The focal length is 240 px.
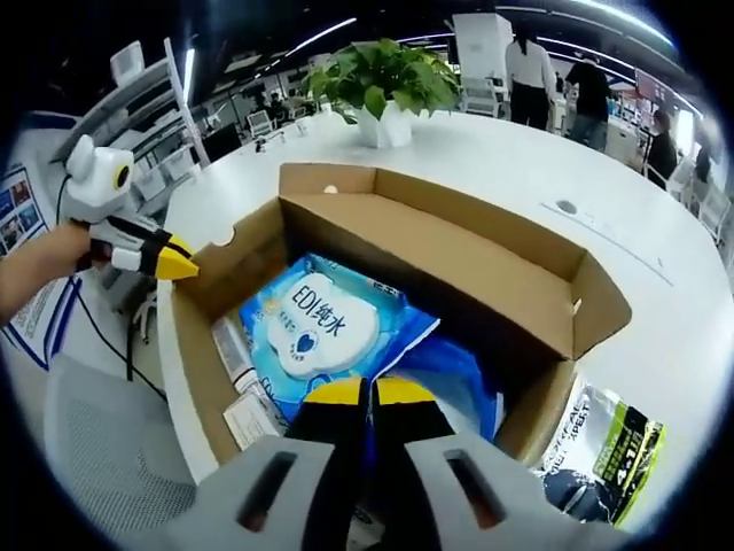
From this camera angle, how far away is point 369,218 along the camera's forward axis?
0.717ft

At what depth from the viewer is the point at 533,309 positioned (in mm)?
116

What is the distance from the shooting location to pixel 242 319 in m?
0.212

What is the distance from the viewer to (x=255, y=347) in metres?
0.176

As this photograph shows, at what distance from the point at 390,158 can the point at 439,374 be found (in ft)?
1.599

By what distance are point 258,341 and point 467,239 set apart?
21.5 cm

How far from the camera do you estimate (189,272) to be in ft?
0.636

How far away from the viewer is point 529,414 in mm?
78

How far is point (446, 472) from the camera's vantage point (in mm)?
44

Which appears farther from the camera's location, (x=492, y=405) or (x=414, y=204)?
(x=414, y=204)

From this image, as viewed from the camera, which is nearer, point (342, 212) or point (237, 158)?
point (342, 212)

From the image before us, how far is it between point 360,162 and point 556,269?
0.461m

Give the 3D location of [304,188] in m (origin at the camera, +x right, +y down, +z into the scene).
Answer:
(-0.076, -0.099, 0.271)

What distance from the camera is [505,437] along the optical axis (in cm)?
8.3

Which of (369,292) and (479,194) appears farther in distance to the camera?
(479,194)

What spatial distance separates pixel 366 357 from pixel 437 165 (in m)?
0.427

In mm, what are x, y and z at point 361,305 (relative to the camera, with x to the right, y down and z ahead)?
(-4, 21, 150)
